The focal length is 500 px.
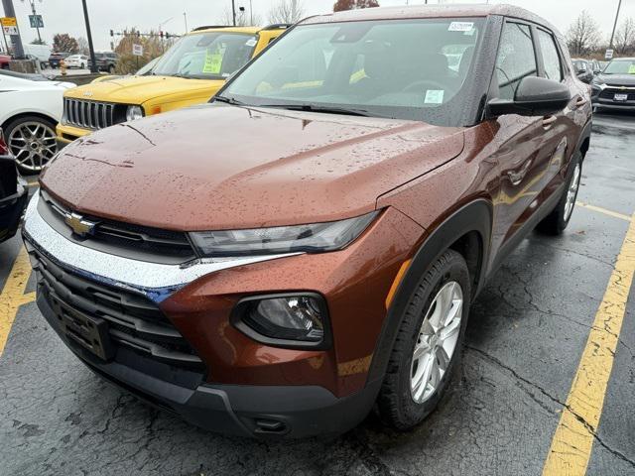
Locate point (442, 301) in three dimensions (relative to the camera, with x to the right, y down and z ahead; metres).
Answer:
(0.52, 0.27, 2.10)

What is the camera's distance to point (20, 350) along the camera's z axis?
109 inches

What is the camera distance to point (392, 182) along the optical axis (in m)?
1.71

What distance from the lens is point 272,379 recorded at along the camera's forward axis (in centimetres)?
152

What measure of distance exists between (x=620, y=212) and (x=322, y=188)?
5.02m

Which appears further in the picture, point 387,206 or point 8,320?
point 8,320

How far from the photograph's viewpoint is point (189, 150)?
1928 mm

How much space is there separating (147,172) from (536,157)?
2.16m

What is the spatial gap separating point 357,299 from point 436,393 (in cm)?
93

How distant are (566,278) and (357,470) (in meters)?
2.53

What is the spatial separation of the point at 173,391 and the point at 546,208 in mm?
2872

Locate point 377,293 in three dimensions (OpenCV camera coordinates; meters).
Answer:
(0.19, 0.17, 1.58)

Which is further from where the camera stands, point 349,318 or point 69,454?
point 69,454

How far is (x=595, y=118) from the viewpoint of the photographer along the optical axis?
44.7 feet

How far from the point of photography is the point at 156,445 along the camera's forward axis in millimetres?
2094

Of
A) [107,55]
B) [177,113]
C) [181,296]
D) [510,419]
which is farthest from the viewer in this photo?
[107,55]

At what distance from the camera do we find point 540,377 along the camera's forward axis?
2562 millimetres

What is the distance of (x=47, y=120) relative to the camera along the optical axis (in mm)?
6352

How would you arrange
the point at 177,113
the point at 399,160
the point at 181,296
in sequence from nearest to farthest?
the point at 181,296 → the point at 399,160 → the point at 177,113

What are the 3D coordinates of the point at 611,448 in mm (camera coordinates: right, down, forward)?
(1235, 885, 2107)

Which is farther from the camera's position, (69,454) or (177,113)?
(177,113)

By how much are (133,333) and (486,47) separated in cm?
208

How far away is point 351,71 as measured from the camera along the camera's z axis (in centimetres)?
276
